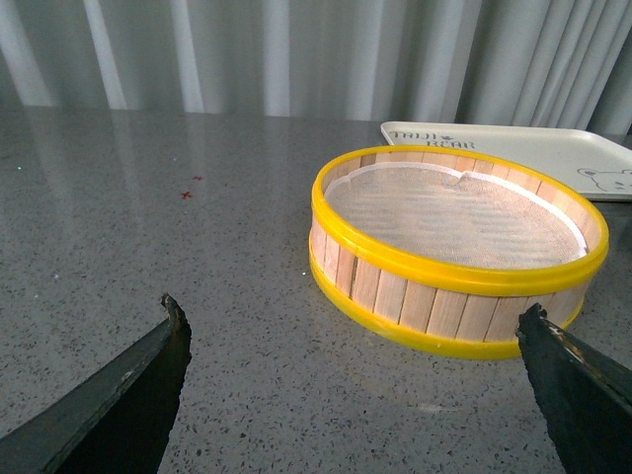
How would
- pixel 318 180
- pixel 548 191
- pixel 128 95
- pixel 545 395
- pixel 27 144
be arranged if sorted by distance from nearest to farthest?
pixel 545 395
pixel 318 180
pixel 548 191
pixel 27 144
pixel 128 95

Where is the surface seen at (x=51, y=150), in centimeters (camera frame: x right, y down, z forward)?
(-36.4, -12.7, 53.8)

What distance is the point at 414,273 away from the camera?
0.23 metres

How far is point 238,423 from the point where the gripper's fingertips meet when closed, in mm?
137

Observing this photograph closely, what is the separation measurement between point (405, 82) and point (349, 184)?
43.1 cm

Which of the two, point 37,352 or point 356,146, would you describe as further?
point 356,146

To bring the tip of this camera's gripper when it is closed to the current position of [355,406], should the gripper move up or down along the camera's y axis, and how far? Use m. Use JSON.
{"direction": "down", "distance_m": 0.069}

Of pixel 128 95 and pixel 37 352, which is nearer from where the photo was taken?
pixel 37 352

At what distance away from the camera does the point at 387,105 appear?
2.374ft

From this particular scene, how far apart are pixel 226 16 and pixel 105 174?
0.36 m

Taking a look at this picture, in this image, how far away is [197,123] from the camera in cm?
68.1

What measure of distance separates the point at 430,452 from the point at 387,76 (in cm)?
63.9

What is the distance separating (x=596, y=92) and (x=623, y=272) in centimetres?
51.4

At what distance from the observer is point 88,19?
2.073 feet

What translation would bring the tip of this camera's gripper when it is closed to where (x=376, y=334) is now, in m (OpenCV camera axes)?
(0.032, 0.040, 0.164)

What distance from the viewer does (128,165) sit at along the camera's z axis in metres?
0.51

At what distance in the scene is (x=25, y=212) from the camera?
0.39 m

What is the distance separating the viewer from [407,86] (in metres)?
0.72

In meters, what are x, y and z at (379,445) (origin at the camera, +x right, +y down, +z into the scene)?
(0.033, 0.103, 0.198)

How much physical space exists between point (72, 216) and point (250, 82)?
0.44 metres

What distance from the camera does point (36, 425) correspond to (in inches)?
2.46

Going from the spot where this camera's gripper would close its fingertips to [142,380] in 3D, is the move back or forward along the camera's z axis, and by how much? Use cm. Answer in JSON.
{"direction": "back", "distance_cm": 2.6}

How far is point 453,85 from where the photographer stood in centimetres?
69.0

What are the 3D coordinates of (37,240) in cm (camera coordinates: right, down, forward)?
(-24.9, -0.2, 34.9)

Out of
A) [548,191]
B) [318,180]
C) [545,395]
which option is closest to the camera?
[545,395]

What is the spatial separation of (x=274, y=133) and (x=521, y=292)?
1.685 ft

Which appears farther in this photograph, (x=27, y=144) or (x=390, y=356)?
(x=27, y=144)
